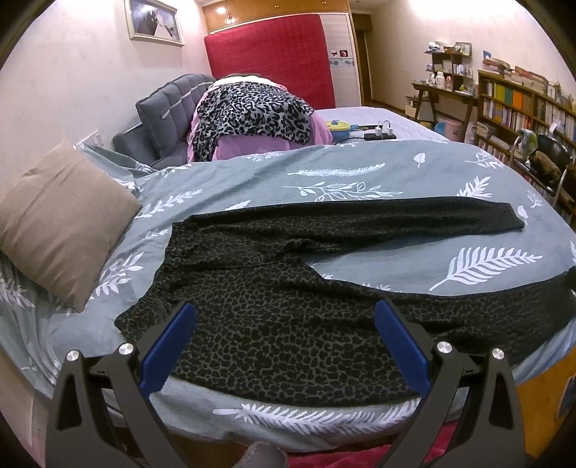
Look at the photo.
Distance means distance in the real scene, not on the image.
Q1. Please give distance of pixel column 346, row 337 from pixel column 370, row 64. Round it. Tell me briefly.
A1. roughly 252 inches

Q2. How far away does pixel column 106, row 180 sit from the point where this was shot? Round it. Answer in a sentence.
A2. It's roughly 21 inches from the lens.

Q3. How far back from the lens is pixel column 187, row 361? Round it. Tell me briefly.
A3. Depth: 10 inches.

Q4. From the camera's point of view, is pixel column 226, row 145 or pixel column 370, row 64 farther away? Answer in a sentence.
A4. It would be pixel column 370, row 64.

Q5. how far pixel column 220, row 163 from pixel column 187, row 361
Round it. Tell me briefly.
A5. Close to 27 inches.

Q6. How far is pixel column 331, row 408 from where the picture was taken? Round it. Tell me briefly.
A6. About 8 inches from the camera.

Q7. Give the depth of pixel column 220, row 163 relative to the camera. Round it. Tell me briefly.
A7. About 30 inches from the camera.

